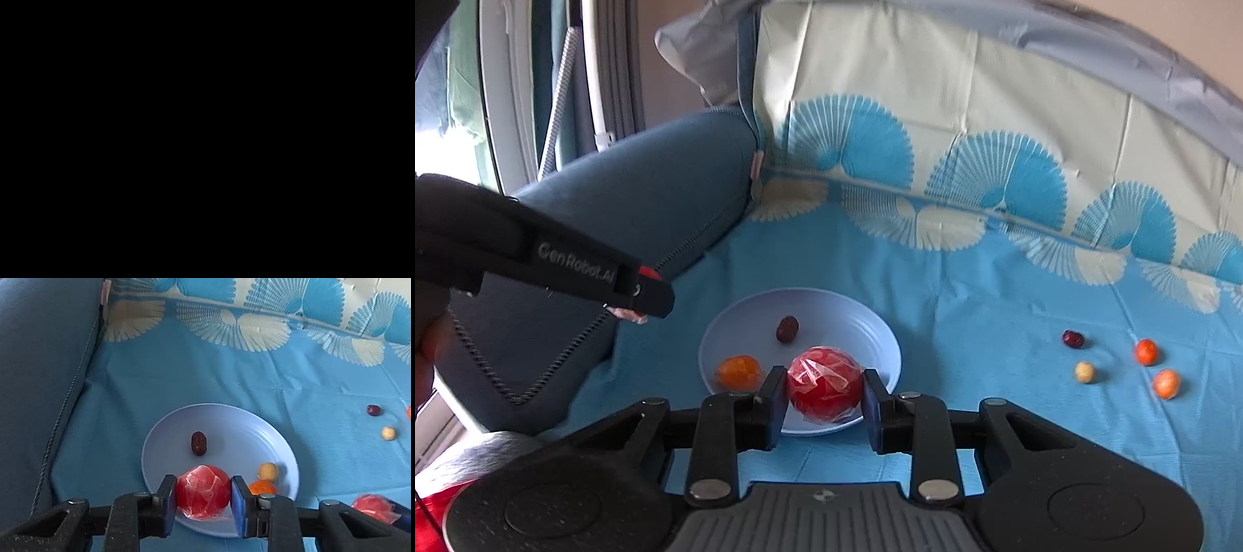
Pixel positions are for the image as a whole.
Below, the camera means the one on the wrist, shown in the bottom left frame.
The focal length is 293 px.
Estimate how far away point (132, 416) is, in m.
0.415
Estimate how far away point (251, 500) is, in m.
0.108
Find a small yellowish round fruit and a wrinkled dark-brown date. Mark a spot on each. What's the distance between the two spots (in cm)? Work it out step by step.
Small yellowish round fruit: pixel (269, 471), depth ≈ 35.8 cm
Wrinkled dark-brown date: pixel (199, 443), depth ≈ 37.9 cm
Difference across the image ≈ 9.4 cm
Depth difference = 37.9 − 35.8 = 2.1 cm
Total distance = √(difference across the image² + depth difference²) = √(9.4² + 2.1²) = 9.6 cm
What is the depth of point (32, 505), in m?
0.243
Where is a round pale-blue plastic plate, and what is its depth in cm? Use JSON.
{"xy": [170, 432], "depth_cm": 38.5}
